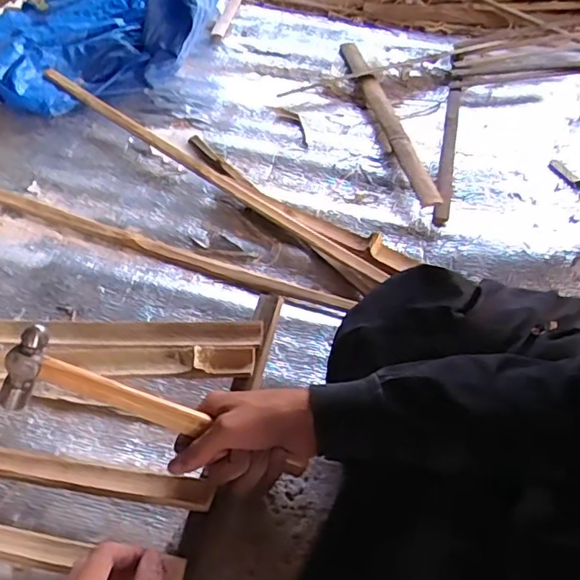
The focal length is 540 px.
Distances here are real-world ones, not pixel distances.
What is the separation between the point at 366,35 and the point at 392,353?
845 mm

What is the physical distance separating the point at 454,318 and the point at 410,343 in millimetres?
50

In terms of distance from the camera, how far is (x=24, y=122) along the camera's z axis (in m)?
0.952

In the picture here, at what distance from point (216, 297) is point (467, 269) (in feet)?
1.167

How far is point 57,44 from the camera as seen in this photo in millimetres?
1027

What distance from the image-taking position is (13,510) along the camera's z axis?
588mm

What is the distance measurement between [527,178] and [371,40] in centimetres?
47.7

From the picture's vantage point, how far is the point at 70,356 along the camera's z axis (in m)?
0.613

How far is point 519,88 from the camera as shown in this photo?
39.14 inches

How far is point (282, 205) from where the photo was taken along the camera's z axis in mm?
836

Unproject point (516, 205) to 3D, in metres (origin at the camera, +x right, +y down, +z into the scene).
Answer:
(0.355, -0.131, 0.831)

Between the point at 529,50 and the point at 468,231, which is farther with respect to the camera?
the point at 529,50

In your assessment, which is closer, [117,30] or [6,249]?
[6,249]

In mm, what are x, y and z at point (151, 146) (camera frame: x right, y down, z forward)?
(-230, -241, 897)

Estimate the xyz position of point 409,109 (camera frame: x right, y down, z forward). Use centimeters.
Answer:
(22.4, -33.9, 99.0)

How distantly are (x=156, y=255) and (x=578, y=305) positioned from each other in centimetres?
55.9

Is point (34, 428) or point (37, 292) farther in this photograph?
point (37, 292)

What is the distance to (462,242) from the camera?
791mm

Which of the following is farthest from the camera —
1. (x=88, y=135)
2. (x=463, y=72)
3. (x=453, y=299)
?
(x=463, y=72)

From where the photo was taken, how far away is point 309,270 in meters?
0.786

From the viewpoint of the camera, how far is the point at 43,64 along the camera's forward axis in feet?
3.158

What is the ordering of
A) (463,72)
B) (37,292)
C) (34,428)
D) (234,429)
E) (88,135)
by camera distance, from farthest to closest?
(463,72) > (88,135) > (37,292) > (34,428) > (234,429)

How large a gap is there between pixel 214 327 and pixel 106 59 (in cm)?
67.0
